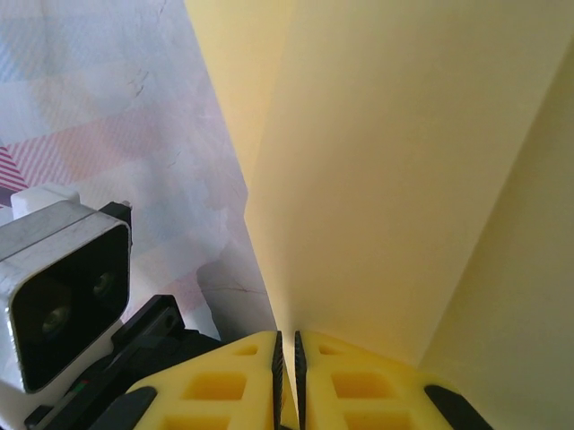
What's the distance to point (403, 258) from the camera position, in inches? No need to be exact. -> 3 inches.
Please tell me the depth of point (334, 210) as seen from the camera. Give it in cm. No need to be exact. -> 7 centimetres.
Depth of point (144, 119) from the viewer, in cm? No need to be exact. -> 13 centimetres.
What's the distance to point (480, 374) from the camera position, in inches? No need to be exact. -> 3 inches.
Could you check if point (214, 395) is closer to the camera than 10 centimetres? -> Yes.
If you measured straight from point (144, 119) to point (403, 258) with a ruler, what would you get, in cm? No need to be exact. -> 11 centimetres.
